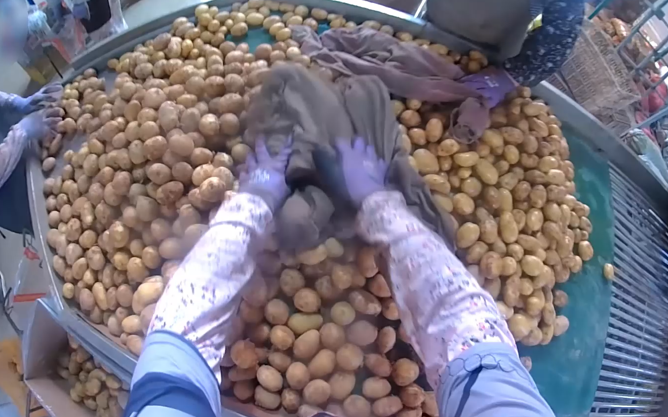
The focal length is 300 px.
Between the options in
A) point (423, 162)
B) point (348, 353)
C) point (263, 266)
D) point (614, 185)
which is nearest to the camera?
point (348, 353)

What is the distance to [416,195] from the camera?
543 millimetres

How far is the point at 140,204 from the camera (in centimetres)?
48.5

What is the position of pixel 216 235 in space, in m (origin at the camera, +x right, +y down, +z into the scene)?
(-0.143, 0.030, 0.349)

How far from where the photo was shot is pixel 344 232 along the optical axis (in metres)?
0.499

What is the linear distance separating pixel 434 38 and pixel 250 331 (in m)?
0.808

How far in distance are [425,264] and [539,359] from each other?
0.467m

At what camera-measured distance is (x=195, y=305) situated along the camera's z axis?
0.882ft

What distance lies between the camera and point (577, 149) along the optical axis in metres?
0.661

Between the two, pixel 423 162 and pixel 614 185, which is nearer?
pixel 423 162

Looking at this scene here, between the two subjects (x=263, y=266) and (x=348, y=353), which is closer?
(x=348, y=353)

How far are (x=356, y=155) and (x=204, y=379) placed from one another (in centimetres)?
40.1

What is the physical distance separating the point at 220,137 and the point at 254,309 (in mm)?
339

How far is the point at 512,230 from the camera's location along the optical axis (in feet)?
1.644

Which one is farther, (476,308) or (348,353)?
(348,353)

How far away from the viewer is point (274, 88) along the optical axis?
538 mm

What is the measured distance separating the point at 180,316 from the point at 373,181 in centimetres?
33.1

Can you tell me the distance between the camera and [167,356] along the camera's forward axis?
0.208 meters

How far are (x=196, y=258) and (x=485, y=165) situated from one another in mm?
530

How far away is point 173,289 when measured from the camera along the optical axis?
0.893 feet

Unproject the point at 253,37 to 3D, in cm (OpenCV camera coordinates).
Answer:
(-23.0, -49.0, 73.7)

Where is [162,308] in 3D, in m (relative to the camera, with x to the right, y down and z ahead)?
(-0.173, 0.093, 0.255)

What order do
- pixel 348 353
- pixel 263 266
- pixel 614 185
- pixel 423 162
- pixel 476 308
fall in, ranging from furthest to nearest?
pixel 614 185 > pixel 423 162 > pixel 263 266 > pixel 348 353 > pixel 476 308
